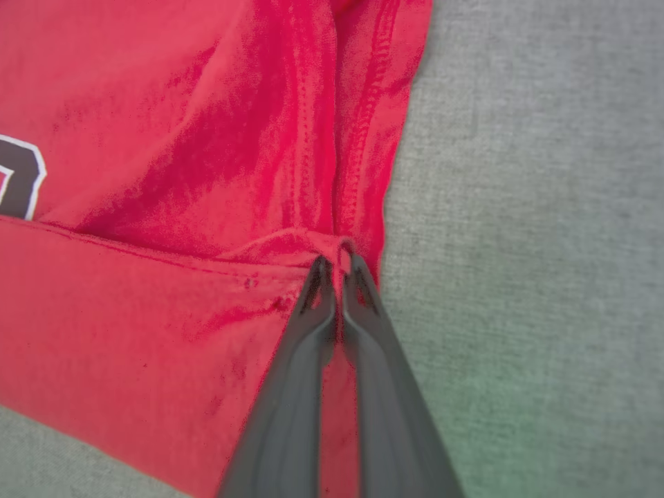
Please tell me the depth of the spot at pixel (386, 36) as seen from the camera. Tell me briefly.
It's 11.4 centimeters away.
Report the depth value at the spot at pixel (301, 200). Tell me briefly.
The depth is 11.1 centimeters.
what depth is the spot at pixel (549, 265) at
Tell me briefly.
10.0 centimeters, roughly.
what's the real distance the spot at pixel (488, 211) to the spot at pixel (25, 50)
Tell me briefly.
The distance is about 22.5 centimeters.
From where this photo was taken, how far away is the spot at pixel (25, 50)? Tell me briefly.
I'd say 15.9 centimeters.
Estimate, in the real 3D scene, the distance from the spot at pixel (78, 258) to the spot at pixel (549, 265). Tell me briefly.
They're about 16.1 centimeters apart.
